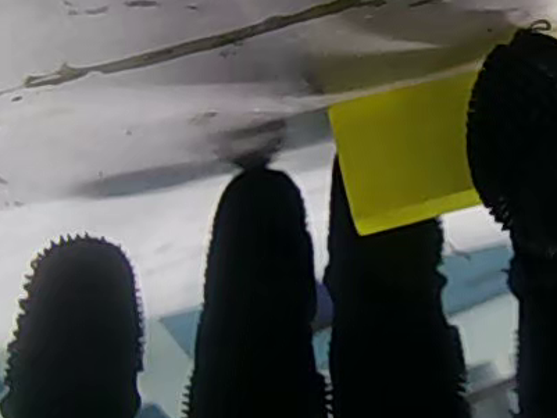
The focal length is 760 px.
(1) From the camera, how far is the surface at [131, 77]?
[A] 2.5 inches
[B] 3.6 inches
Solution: B
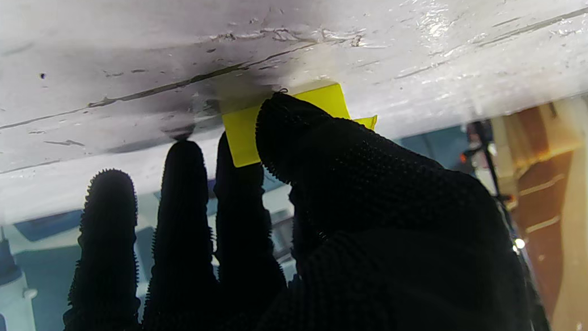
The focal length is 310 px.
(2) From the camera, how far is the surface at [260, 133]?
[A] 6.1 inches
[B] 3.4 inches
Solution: B
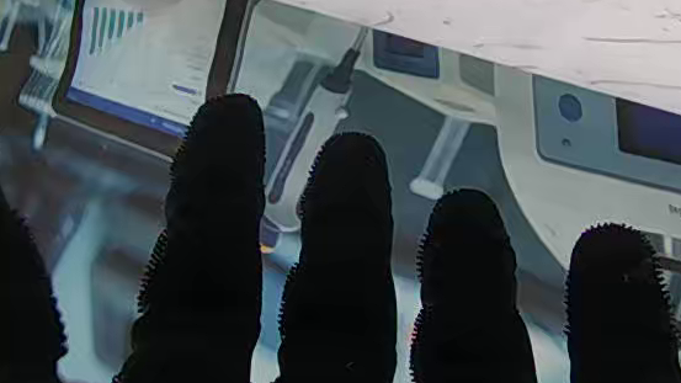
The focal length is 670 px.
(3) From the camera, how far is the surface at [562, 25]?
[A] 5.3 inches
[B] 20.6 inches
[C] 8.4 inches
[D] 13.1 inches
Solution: D
